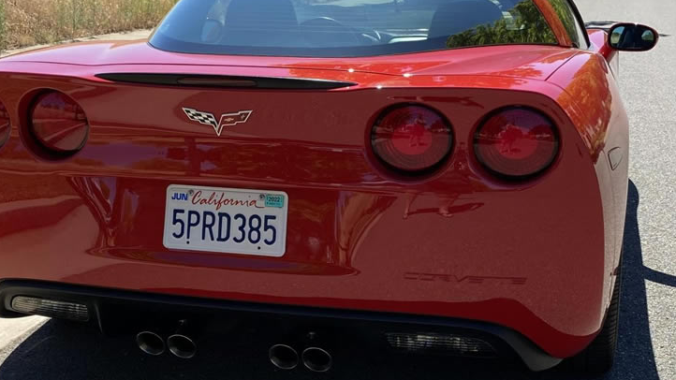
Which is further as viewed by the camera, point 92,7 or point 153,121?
point 92,7

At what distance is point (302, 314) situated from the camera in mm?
2613

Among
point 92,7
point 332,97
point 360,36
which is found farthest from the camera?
point 92,7

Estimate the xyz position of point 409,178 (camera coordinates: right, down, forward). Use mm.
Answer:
(180, -29, 2502)

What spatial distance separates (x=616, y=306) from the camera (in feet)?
10.4

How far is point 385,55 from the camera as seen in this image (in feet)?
9.51

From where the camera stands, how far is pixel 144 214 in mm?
2668

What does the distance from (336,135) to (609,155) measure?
80cm

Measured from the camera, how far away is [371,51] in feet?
9.61

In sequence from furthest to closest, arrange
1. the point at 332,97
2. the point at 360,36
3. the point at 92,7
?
the point at 92,7, the point at 360,36, the point at 332,97

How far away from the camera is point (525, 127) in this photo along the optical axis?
2480mm

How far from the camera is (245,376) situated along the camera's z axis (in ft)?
10.8

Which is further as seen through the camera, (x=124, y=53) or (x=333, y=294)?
(x=124, y=53)

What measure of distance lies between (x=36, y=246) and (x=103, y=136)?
40 cm

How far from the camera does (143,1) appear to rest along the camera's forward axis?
555 inches

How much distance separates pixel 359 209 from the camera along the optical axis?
99.2 inches

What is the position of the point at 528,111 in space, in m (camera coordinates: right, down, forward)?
(0.48, -0.20, 2.49)

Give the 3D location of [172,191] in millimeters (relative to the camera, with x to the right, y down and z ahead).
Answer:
(-439, 4, 2634)

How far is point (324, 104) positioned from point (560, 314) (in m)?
0.82

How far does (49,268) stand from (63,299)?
0.10 meters

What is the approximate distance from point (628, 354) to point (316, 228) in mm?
1531

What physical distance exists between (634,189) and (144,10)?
9.53 m

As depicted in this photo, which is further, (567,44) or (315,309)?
(567,44)
